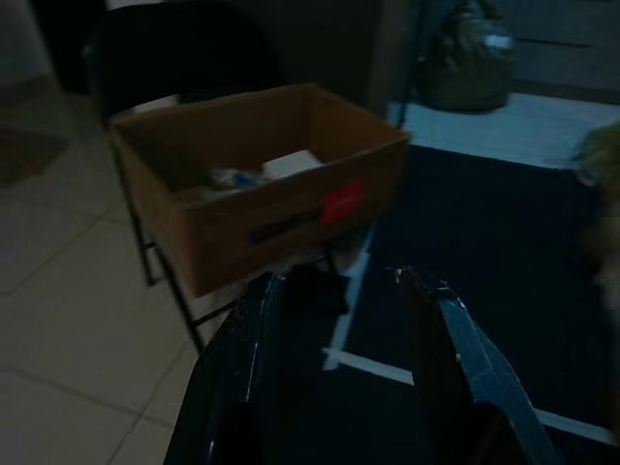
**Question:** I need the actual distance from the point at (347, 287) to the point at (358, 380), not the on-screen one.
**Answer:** ~11.6 inches

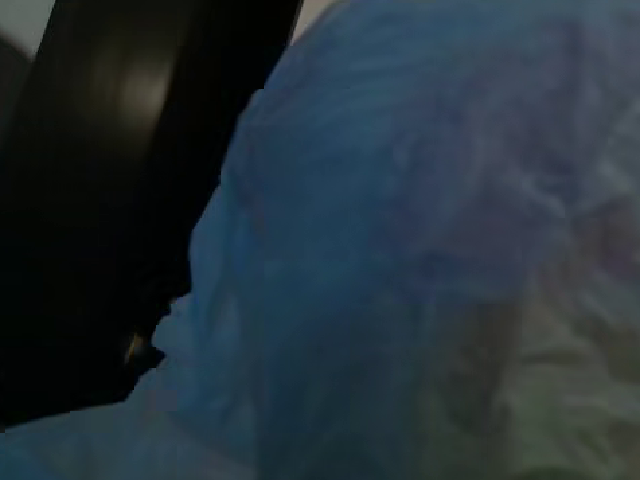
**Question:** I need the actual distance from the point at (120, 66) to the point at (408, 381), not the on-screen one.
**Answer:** ~39.1 inches

